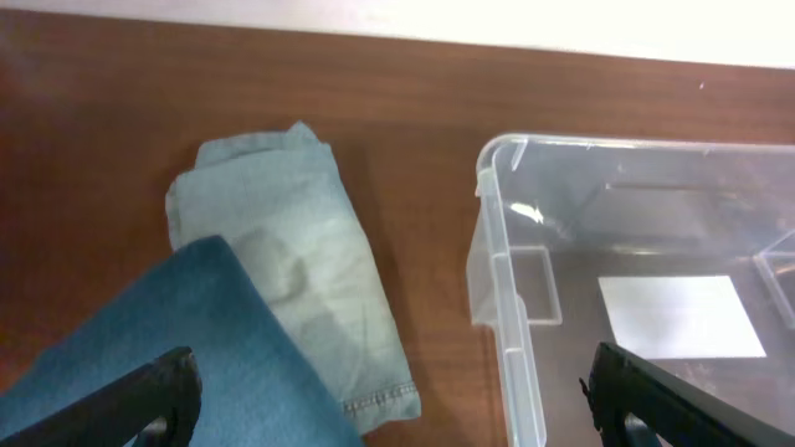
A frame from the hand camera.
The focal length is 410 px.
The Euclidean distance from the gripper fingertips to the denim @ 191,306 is 18.3 cm.
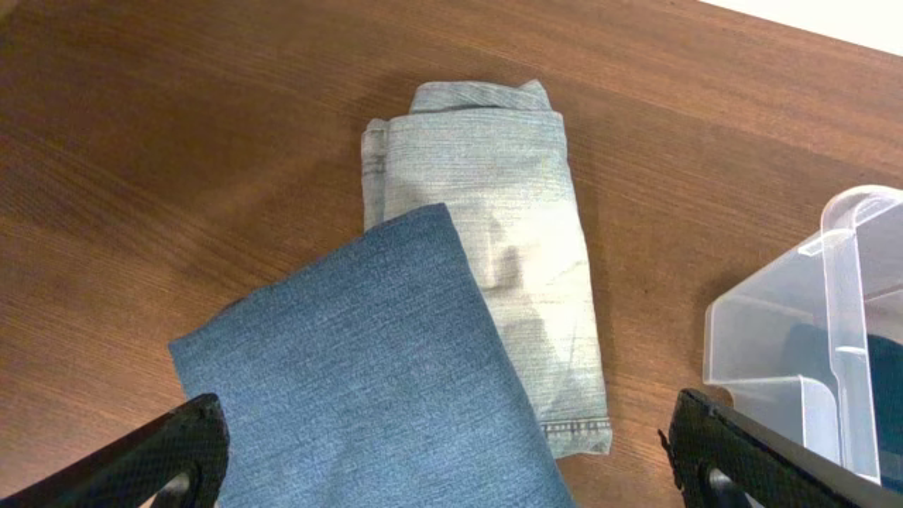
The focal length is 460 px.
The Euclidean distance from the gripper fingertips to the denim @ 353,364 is 14.5 cm.
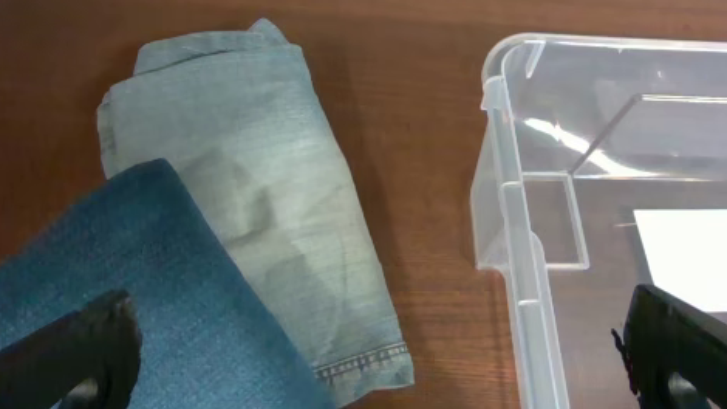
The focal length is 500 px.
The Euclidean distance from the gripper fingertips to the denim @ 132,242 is 18.5 cm.
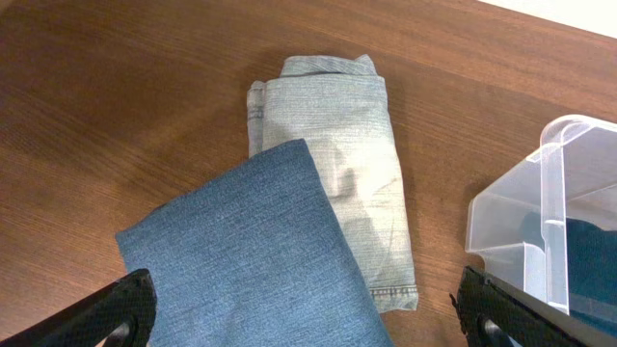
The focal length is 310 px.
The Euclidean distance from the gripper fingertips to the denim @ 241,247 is 14.5 cm.
